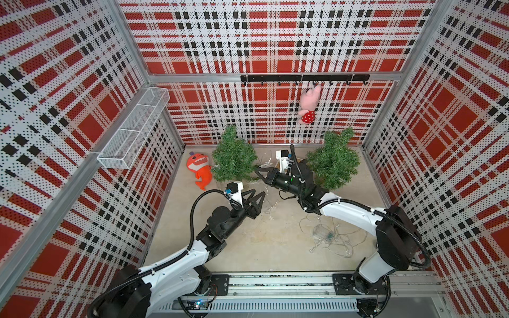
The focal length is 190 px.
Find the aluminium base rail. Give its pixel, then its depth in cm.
(283, 293), 73.9 cm
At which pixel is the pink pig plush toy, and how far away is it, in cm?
(310, 99), 91.8 cm
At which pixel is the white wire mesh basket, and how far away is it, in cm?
(122, 152), 69.5 cm
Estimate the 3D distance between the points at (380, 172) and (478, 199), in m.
0.520
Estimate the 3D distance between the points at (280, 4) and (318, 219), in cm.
89.2
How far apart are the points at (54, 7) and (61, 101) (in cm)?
25.1
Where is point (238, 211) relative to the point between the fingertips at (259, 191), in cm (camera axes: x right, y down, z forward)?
-6.8, 5.8, -8.3
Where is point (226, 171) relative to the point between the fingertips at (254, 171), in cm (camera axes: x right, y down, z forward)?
-11.9, 0.4, 3.9
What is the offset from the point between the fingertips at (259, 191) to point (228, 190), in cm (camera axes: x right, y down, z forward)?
-9.9, -1.8, -10.5
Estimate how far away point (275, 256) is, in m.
0.828
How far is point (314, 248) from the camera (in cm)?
83.2
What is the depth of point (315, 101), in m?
0.947
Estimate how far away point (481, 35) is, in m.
0.603
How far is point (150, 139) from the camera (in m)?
0.962
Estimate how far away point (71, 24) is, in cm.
57.6
